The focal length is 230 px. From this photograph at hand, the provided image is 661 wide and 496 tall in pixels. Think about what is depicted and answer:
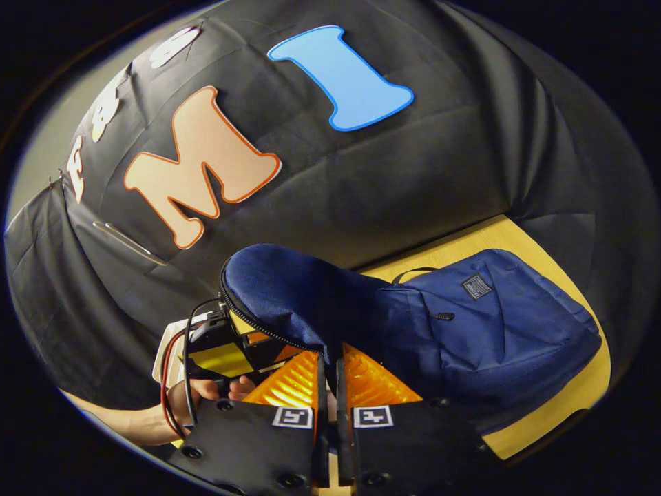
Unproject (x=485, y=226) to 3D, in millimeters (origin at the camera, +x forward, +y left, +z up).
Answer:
(413, -353, 57)

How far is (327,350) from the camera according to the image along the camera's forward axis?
11.6 cm

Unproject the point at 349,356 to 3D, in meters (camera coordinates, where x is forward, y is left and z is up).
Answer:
(0.119, -0.011, -0.074)

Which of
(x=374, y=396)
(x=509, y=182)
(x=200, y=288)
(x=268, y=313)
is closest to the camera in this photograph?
(x=374, y=396)

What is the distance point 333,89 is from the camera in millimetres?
297

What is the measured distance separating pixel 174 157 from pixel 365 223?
0.485 m

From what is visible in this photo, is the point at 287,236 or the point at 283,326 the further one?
the point at 287,236

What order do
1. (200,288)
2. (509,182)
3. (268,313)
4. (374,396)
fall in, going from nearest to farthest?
(374,396) → (268,313) → (509,182) → (200,288)

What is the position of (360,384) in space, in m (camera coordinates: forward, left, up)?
(0.091, -0.015, -0.077)

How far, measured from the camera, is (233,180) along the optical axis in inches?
16.54

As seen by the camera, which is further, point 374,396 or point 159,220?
point 159,220

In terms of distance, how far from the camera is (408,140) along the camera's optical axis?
1.094ft

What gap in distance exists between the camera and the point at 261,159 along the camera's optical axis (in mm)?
385

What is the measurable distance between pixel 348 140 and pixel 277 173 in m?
0.153

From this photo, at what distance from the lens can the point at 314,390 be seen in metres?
0.084

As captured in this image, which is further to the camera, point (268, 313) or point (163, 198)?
point (163, 198)

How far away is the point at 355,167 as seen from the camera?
14.93 inches

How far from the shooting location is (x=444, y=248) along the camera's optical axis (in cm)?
44.4

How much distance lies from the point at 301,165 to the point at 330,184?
6.9cm

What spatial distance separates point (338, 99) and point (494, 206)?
1.367 ft

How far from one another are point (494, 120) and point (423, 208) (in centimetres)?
27.8

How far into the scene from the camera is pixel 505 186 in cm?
36.1

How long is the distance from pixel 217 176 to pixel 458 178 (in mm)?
503
